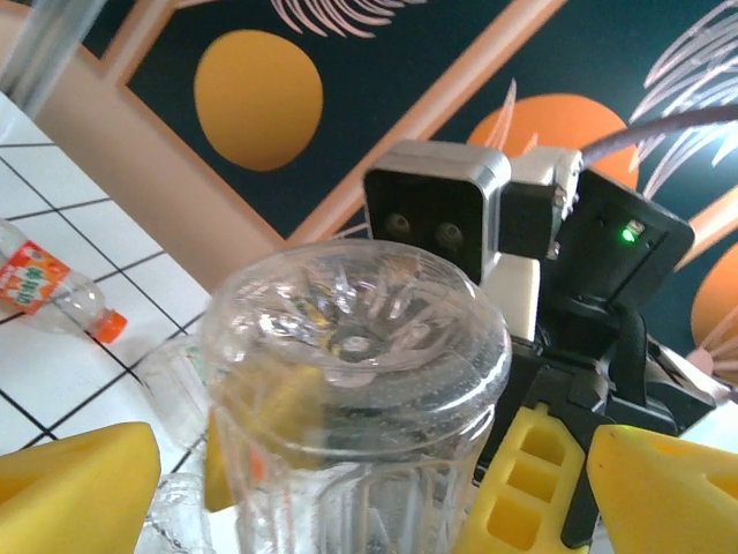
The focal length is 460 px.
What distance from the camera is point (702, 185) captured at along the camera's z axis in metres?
0.556

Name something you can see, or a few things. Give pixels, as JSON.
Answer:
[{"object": "clear bottle", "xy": [358, 346]}]

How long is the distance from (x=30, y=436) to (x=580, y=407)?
0.400 m

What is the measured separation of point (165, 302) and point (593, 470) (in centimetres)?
55.0

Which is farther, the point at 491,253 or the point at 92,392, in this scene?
the point at 92,392

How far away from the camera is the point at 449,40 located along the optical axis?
0.549 meters

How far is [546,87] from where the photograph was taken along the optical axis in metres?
0.549

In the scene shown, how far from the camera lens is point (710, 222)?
56.8cm

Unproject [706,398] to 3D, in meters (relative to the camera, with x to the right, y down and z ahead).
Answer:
(0.187, 0.066, 0.249)

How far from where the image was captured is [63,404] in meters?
0.385

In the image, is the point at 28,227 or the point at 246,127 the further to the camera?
the point at 246,127

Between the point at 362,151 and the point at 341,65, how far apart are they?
0.110 meters

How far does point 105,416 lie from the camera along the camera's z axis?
40.6 cm

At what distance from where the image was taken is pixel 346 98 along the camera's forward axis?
1.938ft

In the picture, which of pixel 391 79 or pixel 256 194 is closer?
pixel 391 79

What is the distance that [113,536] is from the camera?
3.14 inches

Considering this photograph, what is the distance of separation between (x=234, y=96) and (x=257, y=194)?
13.3 centimetres

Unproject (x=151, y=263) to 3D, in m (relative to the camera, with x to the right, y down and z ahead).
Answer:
(-0.278, -0.021, 0.587)
